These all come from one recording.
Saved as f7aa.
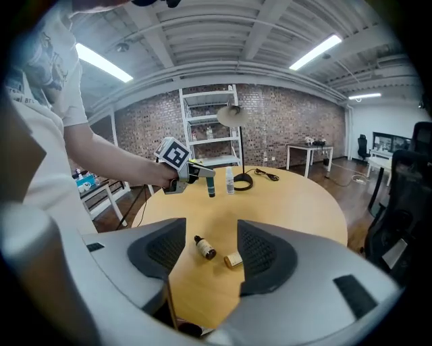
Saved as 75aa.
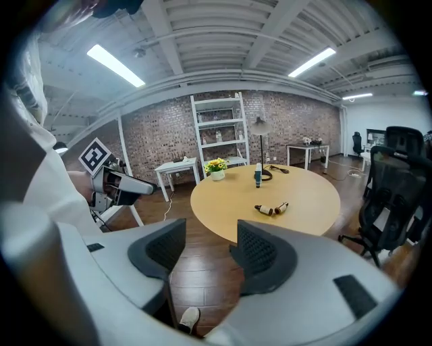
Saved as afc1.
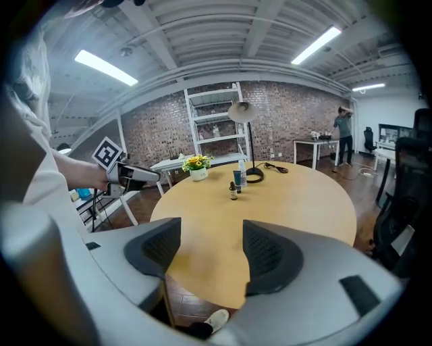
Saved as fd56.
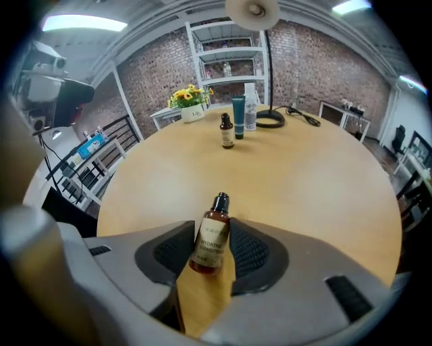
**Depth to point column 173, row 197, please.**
Maybe 0.17 m.

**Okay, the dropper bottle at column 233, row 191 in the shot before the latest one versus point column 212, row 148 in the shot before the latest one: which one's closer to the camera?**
The dropper bottle at column 233, row 191 in the shot before the latest one is nearer the lens.

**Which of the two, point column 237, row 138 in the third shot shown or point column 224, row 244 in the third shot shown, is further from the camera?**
That's point column 237, row 138 in the third shot shown.

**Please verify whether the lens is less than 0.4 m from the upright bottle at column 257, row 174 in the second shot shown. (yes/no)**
No

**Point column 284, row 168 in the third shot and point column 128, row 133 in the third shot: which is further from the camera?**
Point column 128, row 133 in the third shot is further away.

